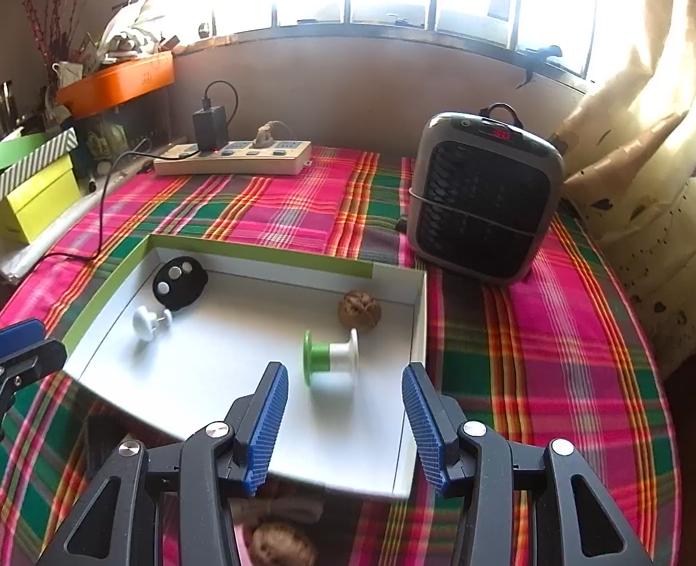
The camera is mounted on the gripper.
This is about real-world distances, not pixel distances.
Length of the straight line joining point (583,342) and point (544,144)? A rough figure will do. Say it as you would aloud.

One hundred sixty-eight millimetres.

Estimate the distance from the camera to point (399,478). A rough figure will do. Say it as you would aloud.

One hundred thirty-seven millimetres.

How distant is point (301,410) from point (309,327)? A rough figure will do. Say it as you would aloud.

Sixty-one millimetres.

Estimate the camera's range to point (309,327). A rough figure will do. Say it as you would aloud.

Two hundred ten millimetres.

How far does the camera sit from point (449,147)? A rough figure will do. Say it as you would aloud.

One hundred ninety-four millimetres.

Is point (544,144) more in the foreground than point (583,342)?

Yes.

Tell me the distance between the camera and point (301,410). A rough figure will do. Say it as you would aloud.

One hundred sixty-eight millimetres.

